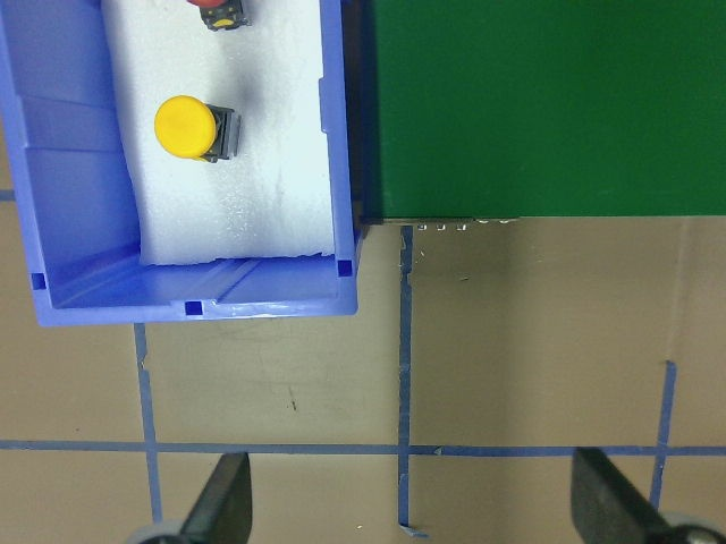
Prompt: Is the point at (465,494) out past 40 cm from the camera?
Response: Yes

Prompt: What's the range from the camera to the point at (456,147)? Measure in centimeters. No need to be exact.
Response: 35 cm

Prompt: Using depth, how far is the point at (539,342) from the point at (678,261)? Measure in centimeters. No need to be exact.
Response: 13 cm

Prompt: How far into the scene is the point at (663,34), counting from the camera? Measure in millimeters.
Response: 338 mm

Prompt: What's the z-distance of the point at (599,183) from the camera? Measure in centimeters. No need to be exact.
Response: 36 cm

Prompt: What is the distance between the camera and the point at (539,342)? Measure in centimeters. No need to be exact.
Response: 46 cm

